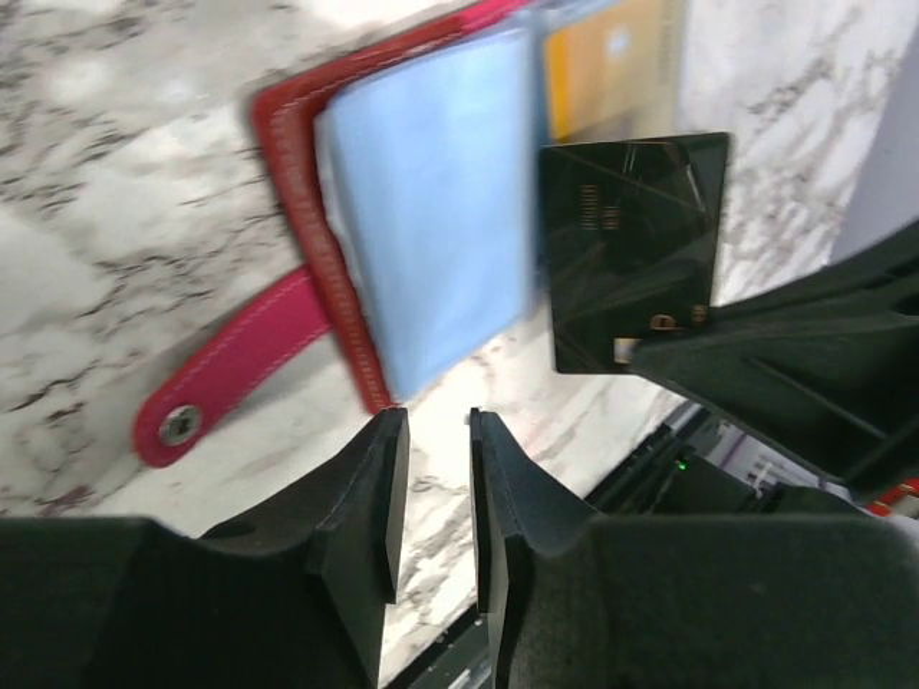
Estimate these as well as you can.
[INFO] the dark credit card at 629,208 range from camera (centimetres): 17.0
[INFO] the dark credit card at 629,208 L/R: right
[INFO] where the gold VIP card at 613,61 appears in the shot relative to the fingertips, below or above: above
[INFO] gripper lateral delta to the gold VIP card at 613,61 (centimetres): 5.1 to the right
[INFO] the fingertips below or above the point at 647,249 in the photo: below
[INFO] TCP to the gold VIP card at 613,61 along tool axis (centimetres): 8.9
